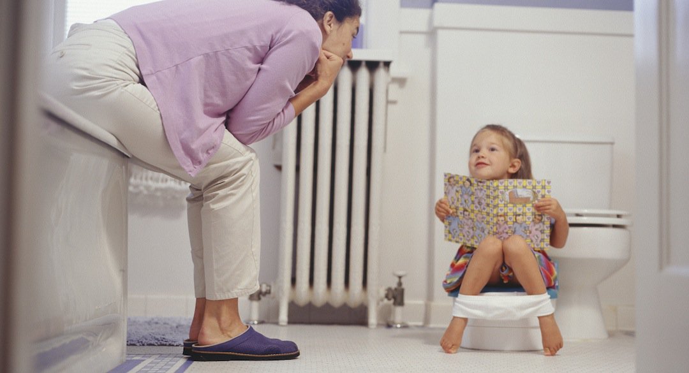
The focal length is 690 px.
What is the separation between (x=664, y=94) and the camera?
885mm

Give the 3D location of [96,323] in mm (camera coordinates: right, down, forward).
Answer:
(-403, 223, 1116)

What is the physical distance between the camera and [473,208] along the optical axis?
5.78 ft

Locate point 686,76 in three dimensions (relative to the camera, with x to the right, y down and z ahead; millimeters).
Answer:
(413, -133, 829)

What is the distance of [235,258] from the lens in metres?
1.33

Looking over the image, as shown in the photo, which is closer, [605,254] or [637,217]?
[637,217]

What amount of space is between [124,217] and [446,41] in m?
1.44

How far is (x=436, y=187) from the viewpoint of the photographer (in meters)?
2.32

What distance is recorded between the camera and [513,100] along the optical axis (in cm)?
239

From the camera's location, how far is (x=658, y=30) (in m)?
0.89

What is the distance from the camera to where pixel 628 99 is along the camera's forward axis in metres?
2.41

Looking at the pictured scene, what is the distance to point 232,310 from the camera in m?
1.35

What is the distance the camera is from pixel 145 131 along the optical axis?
48.6 inches

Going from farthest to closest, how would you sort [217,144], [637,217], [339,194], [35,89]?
1. [339,194]
2. [217,144]
3. [637,217]
4. [35,89]

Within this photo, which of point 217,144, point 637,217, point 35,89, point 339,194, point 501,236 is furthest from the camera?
point 339,194

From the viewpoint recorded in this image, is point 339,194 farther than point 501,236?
Yes

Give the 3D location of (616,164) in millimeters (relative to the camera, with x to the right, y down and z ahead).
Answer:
(946, -75, 2385)

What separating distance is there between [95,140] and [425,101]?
149 cm

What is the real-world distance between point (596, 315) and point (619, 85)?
0.86 m

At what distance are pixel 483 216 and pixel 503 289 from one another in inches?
7.4

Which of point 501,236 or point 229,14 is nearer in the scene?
point 229,14

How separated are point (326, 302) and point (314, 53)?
1.13 m

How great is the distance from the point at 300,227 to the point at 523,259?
0.77 metres
